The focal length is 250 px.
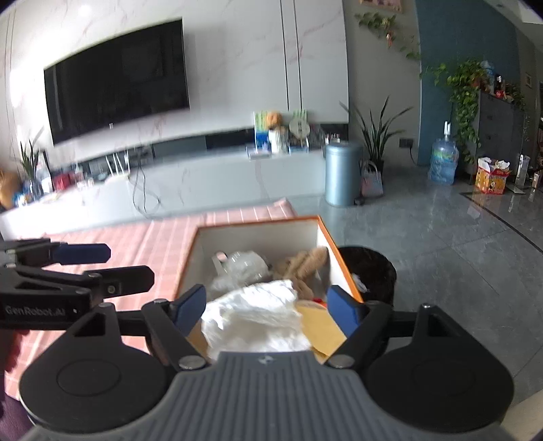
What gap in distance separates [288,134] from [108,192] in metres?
1.313

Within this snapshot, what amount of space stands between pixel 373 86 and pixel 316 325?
1.986 m

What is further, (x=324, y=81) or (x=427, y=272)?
(x=324, y=81)

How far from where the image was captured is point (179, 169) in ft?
5.003

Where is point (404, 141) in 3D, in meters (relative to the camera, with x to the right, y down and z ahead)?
(1.194, -0.763, 1.912)

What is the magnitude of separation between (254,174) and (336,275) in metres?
1.354

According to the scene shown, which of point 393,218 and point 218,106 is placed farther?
point 218,106

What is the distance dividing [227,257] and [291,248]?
11.4 centimetres

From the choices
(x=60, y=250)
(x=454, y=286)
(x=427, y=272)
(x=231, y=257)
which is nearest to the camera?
(x=60, y=250)

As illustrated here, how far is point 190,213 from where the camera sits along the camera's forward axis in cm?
164.2

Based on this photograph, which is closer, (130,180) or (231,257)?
(231,257)

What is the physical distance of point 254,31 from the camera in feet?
4.436

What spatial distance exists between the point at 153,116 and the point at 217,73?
538 millimetres

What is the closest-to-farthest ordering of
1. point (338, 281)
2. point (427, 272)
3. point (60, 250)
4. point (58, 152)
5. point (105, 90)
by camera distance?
1. point (60, 250)
2. point (338, 281)
3. point (427, 272)
4. point (105, 90)
5. point (58, 152)

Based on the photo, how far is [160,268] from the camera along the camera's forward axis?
1.640 ft

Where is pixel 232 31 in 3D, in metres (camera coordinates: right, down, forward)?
(-0.245, -1.337, 1.331)

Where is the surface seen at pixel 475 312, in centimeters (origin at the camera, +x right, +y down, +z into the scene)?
(85.5, 34.5, 74.4)

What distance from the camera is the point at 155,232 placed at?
63.8 cm

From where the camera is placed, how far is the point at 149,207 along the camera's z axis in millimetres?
1601

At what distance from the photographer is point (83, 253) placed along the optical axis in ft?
0.583

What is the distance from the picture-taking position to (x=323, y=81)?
5.218 ft

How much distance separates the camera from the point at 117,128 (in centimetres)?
152.5

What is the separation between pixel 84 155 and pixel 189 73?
3.408 feet
